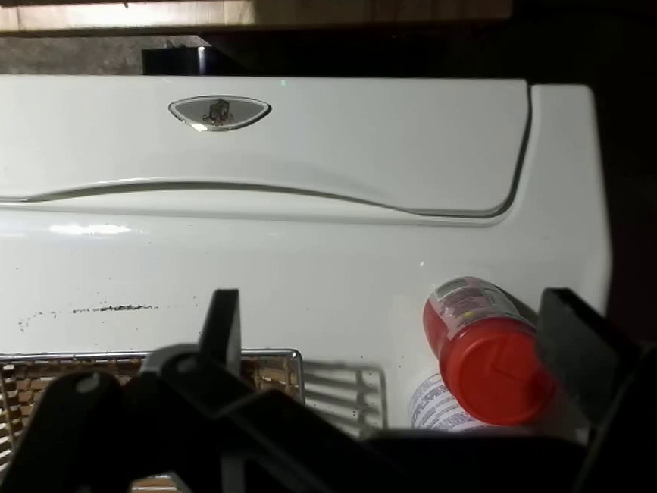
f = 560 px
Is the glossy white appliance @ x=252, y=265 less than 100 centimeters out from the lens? yes
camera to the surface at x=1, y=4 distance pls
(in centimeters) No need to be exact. 54 centimeters
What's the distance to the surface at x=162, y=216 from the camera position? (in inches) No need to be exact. 20 inches
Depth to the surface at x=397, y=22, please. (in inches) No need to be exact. 21 inches
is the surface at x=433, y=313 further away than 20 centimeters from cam yes
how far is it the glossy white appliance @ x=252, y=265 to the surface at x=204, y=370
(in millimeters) 398 millimeters
